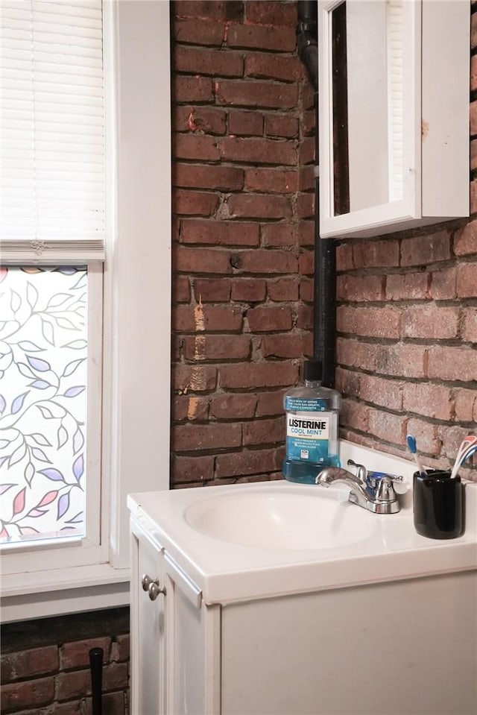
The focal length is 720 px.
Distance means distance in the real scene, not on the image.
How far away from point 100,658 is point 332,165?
1.27 metres

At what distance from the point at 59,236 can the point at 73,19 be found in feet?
1.73

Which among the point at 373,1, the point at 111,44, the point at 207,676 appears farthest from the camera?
the point at 111,44

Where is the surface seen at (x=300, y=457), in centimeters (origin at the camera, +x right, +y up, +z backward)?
(15, -23, -170)

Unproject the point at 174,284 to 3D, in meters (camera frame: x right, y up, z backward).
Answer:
(-0.16, 0.19, -1.83)

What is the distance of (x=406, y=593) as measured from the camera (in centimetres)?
122

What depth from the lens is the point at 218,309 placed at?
1871mm

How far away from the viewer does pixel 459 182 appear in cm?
133

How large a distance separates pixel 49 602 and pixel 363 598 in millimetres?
877

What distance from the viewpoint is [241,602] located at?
1.12 m

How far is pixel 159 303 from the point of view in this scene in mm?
1800

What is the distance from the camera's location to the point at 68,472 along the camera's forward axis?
1.82 meters

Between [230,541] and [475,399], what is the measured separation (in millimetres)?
572

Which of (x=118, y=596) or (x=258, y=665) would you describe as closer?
(x=258, y=665)

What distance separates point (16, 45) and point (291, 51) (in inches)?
27.4

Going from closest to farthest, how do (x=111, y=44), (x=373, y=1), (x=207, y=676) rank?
(x=207, y=676)
(x=373, y=1)
(x=111, y=44)

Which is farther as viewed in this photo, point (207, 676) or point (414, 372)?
point (414, 372)

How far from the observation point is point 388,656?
120 centimetres

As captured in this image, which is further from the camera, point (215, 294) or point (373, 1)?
point (215, 294)

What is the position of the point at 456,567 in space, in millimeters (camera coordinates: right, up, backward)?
(375, -362, -1244)

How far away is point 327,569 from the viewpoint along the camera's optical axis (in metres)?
1.15

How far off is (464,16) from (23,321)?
3.86 feet

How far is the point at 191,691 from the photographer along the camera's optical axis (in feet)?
3.91
